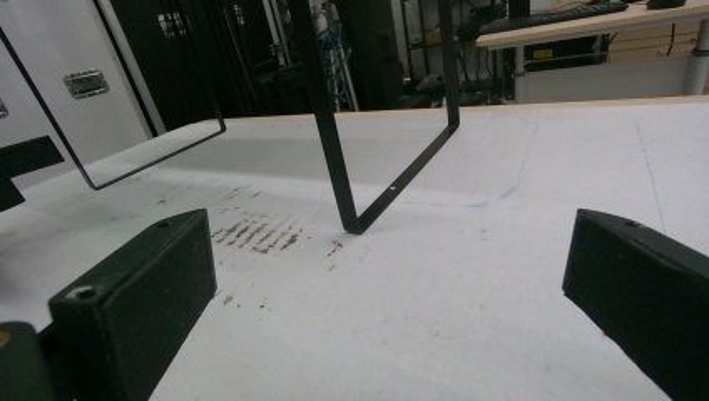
Can you tell how far the spot at 265,351 is from the camera? A rough figure will do. -> That's 16 cm.
depth of the spot at 402,159
A rough figure will do. -> I'd say 32 cm.
Estimate, in the real 3D scene, the distance from the spot at 260,54 to the spot at 253,142. A rough figure will do. -> The distance is about 207 cm.
Say the depth of the spot at 253,142. A rough figure will do. -> Maybe 47 cm.
the spot at 642,376 or the spot at 433,76 nearer to camera -> The spot at 642,376 is closer to the camera.
closer to camera: the spot at 263,82 or the spot at 260,54? -> The spot at 263,82 is closer to the camera.
